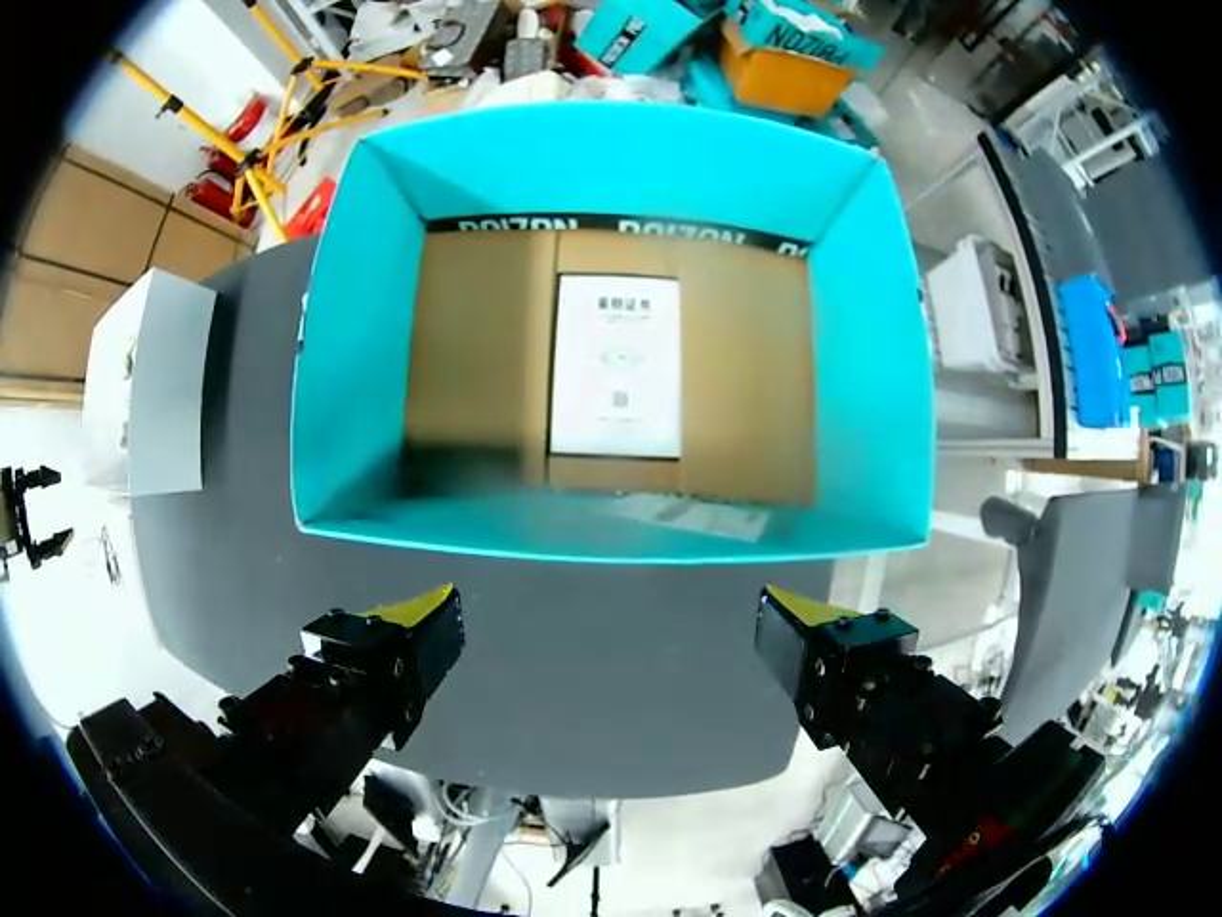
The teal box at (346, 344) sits 24 centimeters from the camera.
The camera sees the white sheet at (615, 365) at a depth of 35 centimeters.
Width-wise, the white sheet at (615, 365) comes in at 11 centimeters.
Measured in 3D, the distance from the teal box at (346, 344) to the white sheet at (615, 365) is 22 centimeters.
